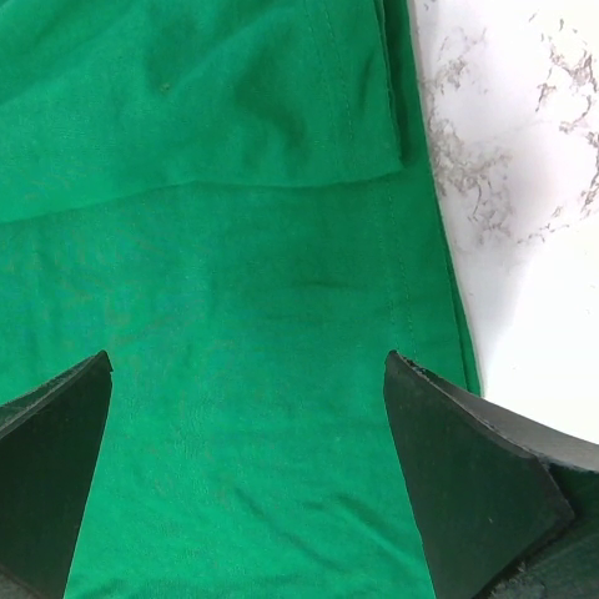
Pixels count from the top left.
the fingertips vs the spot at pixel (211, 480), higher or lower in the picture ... higher
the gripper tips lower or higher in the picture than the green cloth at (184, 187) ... lower
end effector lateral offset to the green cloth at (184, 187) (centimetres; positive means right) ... -2.4
